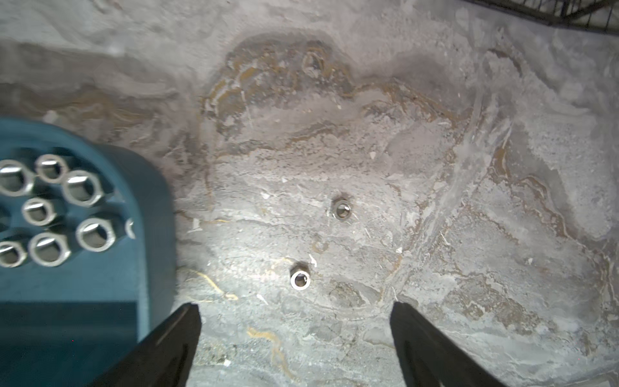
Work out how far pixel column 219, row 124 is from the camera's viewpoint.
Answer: 16.2 centimetres.
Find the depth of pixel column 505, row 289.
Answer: 21.9 centimetres.
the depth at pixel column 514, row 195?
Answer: 20.3 centimetres.
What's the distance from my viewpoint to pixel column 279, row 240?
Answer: 18.1 centimetres.
